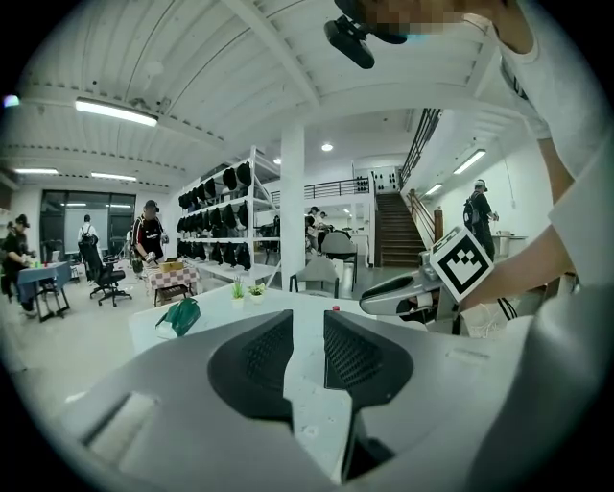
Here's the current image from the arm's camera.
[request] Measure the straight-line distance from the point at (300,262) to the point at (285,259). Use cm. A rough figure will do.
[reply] 20 cm
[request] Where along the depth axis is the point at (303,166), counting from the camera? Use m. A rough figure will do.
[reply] 1.76 m
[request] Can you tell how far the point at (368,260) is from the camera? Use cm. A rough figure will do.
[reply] 311 cm
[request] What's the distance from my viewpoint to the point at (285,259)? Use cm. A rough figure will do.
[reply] 169 cm
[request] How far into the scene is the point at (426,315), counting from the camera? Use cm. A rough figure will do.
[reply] 17 cm
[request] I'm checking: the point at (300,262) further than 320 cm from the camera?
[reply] no
